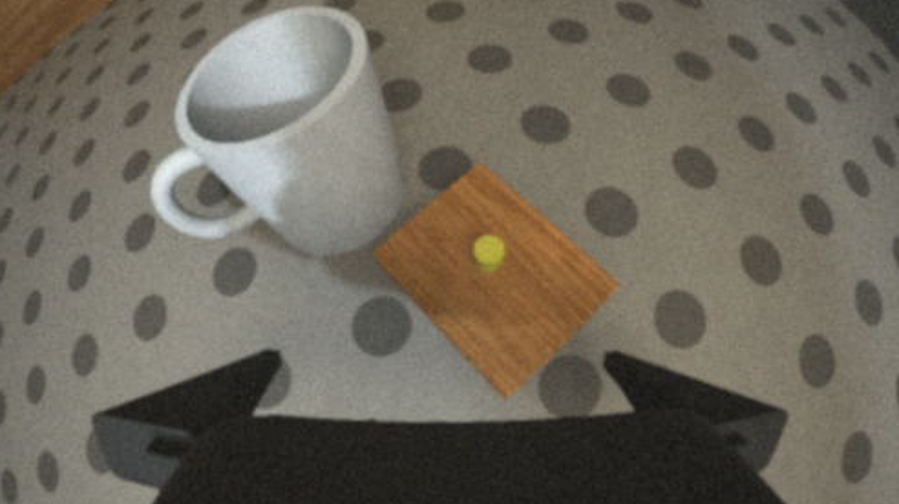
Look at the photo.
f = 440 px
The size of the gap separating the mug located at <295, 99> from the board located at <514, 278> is 0.3 inches.
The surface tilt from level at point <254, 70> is 89°.
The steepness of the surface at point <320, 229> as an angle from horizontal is 88°.
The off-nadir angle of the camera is 24°.
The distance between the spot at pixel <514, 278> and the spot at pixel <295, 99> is 5.2 inches.
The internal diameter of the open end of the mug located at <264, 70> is 2.6 inches.
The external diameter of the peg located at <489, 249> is 0.5 inches.
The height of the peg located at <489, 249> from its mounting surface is 0.4 inches.
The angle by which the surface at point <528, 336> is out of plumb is 90°.
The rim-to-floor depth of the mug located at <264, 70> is 3.3 inches.
